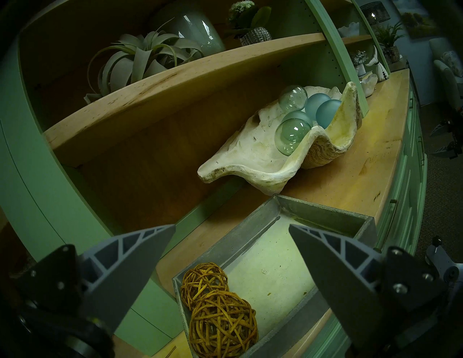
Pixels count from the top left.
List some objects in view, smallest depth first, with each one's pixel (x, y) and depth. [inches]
- brown wicker ball: [223, 324], 6.2 in
- gray rectangular tray: [302, 318], 6.5 in
- brown wicker ball: [204, 278], 9.5 in
- green air plant: [138, 58], 10.4 in
- potted green plant: [247, 21], 17.1 in
- glass ball: [325, 113], 17.7 in
- glass ball: [295, 125], 18.0 in
- white giant clam shell: [251, 154], 20.5 in
- glass ball: [313, 103], 21.7 in
- glass ball: [293, 97], 22.0 in
- potted green plant: [358, 58], 33.3 in
- white sailboat figurine: [382, 74], 35.7 in

